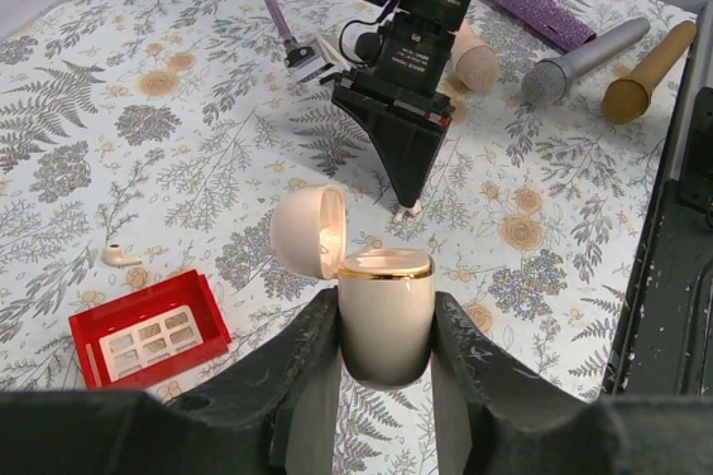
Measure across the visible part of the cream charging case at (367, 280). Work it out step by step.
Actual size ≈ 4.9 cm
Opposite edges: (308, 187), (424, 369)
Apparent size = √((424 - 308)² + (369 - 187)²) = 216 px
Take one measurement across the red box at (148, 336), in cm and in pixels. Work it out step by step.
Actual size ≈ 7.1 cm
Opposite edges: (132, 294), (165, 379)
Apparent size = √((165 - 132)² + (379 - 294)²) = 91 px
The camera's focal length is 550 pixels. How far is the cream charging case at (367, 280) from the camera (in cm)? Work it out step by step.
Depth = focal length × actual size / apparent size = 550 × 4.9 / 216 = 12.5 cm
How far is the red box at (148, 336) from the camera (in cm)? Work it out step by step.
Depth = focal length × actual size / apparent size = 550 × 7.1 / 91 = 42.9 cm
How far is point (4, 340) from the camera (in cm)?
41.5
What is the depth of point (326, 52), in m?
0.48
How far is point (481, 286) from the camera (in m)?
0.49
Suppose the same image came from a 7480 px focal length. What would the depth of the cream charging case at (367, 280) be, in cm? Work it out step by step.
Depth = focal length × actual size / apparent size = 7480 × 4.9 / 216 = 169.7 cm
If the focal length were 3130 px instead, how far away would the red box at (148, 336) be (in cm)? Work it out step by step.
Depth = focal length × actual size / apparent size = 3130 × 7.1 / 91 = 244.2 cm
